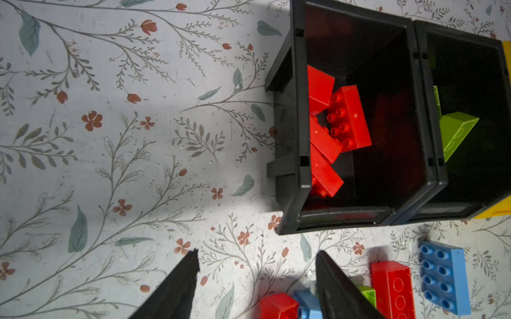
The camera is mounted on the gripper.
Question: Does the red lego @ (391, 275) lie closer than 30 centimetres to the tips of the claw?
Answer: yes

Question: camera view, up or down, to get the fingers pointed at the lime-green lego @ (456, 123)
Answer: up

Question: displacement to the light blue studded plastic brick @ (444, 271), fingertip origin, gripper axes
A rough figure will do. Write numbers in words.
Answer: right: twenty-one centimetres, then down: eleven centimetres, then forward: six centimetres

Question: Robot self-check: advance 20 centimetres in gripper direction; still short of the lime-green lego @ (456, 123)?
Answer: no

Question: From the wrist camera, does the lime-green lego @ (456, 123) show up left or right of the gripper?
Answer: right

